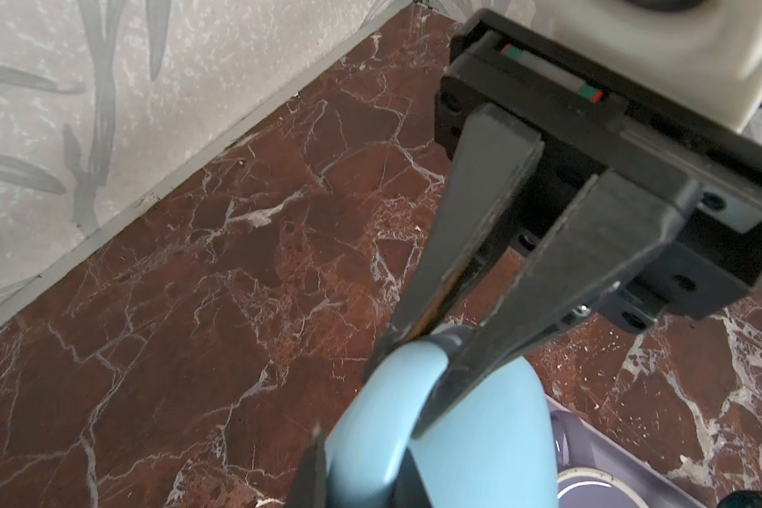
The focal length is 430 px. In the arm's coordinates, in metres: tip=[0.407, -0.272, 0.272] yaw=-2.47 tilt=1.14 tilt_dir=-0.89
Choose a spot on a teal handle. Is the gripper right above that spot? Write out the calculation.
Teal handle: pixel (741, 505)
Going straight down, the gripper lands at: (362, 468)
Error right in the image ≈ 0.251 m
Error up in the image ≈ 0.022 m (measured in the arm's xy plane; from this camera angle, the point appears below the landing spot)
Image right, in the arm's axes = (cos(yaw), sin(yaw)) = (cos(-2.47), sin(-2.47)) = (-0.783, -0.622)
Image up, in the arm's axes = (-sin(yaw), cos(yaw)) = (0.622, -0.783)
Move = error right · image right + error up · image up = 0.251 · (-0.783, -0.622) + 0.022 · (0.622, -0.783) = (-0.183, -0.173) m
Target = tip + move = (0.407, -0.272) + (-0.183, -0.173) = (0.224, -0.445) m
Distance to move = √((-0.183)² + (-0.173)²) = 0.252 m
Lined up (within 0.02 m)? 0.252 ≥ 0.02, so no
